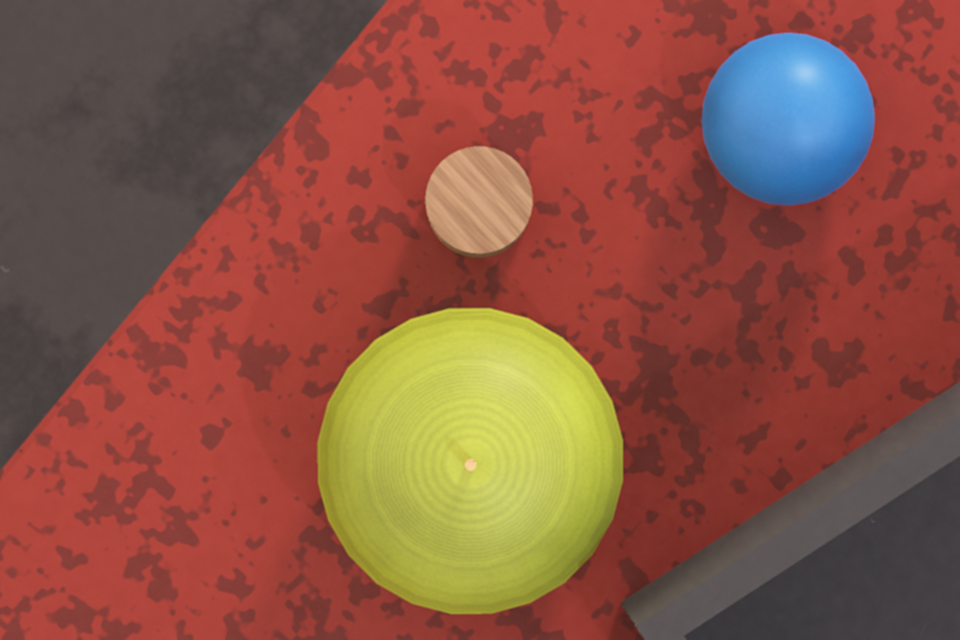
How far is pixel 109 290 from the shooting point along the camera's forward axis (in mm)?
1497

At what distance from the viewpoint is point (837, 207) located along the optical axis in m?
0.794

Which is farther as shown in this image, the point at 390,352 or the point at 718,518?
the point at 718,518

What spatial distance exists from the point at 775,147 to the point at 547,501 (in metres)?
0.105

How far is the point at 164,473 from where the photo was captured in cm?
79.2

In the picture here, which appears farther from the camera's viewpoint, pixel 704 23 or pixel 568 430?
pixel 704 23

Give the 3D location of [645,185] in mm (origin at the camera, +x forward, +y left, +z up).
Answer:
(794, -42, 34)

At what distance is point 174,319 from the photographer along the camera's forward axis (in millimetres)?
793

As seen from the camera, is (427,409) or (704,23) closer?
(427,409)

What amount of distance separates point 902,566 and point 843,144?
0.112 meters

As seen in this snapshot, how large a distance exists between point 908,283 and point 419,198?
0.417ft

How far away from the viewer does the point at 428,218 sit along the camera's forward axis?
0.791 metres

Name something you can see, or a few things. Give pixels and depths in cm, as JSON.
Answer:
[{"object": "ball", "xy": [788, 119], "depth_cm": 75.2}]

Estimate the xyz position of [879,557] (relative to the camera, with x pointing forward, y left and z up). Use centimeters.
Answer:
(79.0, -10.2, -6.0)

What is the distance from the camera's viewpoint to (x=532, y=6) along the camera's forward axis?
795mm

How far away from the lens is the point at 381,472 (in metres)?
0.728

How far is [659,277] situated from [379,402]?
98mm

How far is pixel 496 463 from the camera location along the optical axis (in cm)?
72.4
